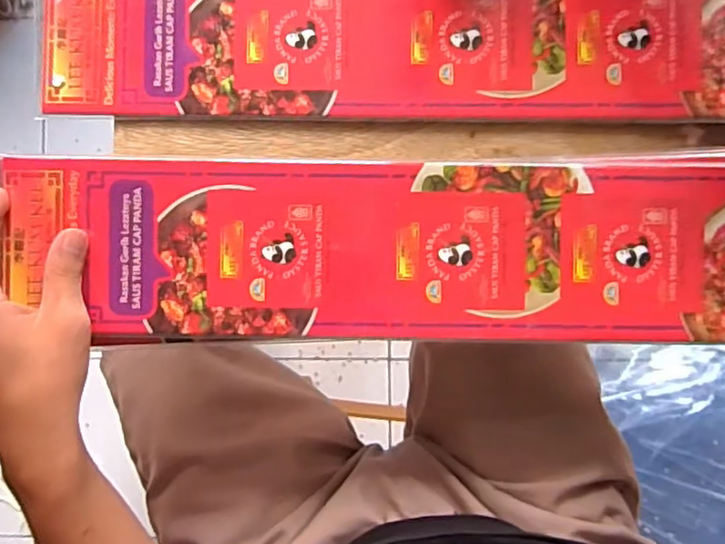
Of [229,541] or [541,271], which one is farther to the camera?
[229,541]

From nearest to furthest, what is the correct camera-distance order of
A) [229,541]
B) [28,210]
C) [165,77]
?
[28,210], [165,77], [229,541]

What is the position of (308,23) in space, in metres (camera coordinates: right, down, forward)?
(-0.038, -0.168, 0.413)

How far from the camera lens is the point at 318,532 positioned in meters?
0.47

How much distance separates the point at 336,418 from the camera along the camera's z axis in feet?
1.84

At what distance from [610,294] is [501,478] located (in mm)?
178

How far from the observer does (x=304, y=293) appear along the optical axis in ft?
1.26

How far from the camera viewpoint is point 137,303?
0.38 meters

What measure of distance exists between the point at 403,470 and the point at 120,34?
0.39 metres

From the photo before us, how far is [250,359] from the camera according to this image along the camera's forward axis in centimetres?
56.6

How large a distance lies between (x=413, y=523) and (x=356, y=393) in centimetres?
63.9

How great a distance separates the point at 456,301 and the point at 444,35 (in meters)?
0.18

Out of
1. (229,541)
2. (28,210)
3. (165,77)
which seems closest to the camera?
(28,210)

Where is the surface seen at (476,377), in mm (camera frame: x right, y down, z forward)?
(91, 86, 511)

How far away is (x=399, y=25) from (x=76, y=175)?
0.23 metres

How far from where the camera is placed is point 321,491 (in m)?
0.50

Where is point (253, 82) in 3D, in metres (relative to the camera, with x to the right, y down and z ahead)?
(-0.074, -0.128, 0.409)

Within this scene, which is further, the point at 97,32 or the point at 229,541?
the point at 229,541

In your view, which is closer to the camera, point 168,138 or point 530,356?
point 168,138

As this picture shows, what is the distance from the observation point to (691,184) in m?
0.40

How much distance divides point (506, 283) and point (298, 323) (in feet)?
0.44

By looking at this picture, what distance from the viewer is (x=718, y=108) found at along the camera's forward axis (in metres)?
0.43

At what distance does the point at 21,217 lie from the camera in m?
0.37
